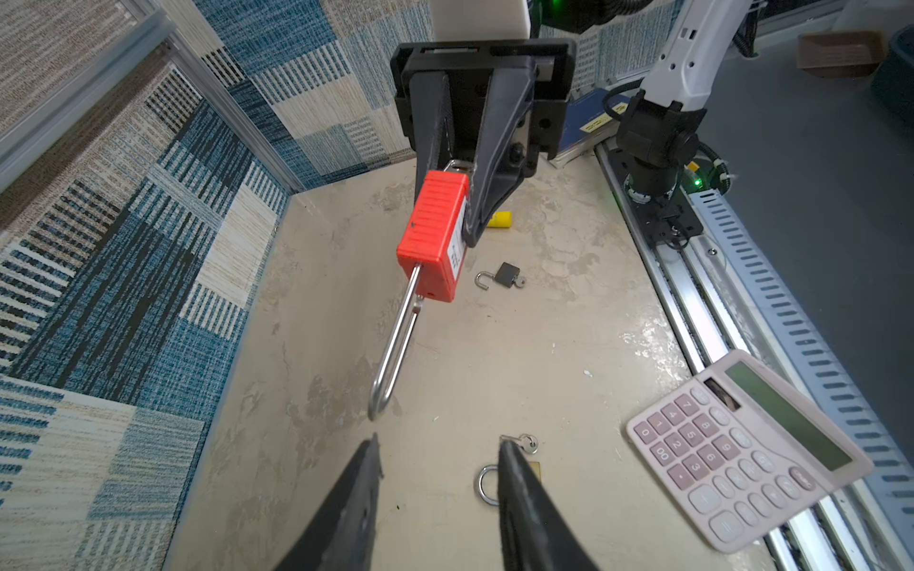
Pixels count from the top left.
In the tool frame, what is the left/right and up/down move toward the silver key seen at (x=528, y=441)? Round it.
Right: 11 cm / down: 25 cm
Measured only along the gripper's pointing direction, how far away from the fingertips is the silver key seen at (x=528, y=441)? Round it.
Approximately 20 cm
